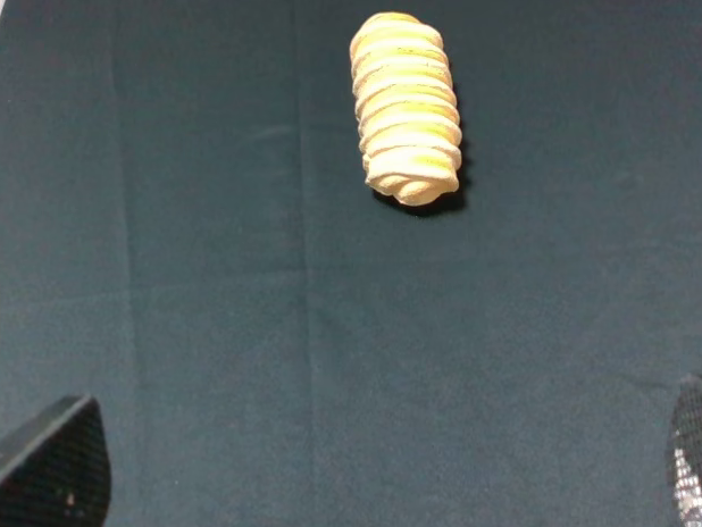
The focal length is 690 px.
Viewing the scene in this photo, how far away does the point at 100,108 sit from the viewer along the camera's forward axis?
48.5 cm

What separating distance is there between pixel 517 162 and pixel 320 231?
5.31 inches

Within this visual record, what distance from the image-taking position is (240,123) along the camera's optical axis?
1.554ft

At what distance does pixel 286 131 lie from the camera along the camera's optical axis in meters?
0.468

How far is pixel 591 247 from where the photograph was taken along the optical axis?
1.363 feet

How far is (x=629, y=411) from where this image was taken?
0.362 metres

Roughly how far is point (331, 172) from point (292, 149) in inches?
1.27

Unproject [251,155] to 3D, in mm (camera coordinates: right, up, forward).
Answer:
(-67, 73, 462)

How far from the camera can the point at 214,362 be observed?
0.395 m

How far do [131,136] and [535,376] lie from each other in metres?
0.306

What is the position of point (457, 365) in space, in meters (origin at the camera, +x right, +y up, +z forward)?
(0.059, -0.056, 0.384)

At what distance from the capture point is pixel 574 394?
14.58 inches

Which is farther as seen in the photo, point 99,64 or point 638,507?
point 99,64

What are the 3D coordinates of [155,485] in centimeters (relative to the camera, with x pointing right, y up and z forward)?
(-10.0, -11.3, 35.5)

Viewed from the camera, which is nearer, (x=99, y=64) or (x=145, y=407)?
(x=145, y=407)

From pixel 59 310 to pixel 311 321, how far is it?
15.3 centimetres

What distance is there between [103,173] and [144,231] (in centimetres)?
5.6

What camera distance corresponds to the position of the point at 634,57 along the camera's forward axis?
0.471 m

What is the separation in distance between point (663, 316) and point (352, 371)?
17.6cm

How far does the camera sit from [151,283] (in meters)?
0.425
